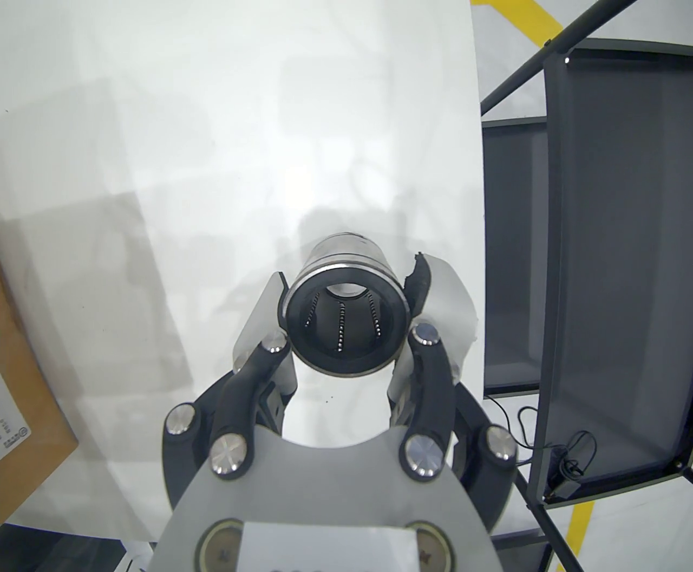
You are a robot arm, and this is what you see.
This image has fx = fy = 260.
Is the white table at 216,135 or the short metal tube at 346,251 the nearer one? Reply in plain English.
Should be the short metal tube.

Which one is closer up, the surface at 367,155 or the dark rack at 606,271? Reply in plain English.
The surface at 367,155 is closer.

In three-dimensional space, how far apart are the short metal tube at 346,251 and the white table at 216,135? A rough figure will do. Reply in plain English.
122 millimeters or so.

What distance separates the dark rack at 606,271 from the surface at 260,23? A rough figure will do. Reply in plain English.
It's about 538 millimeters.

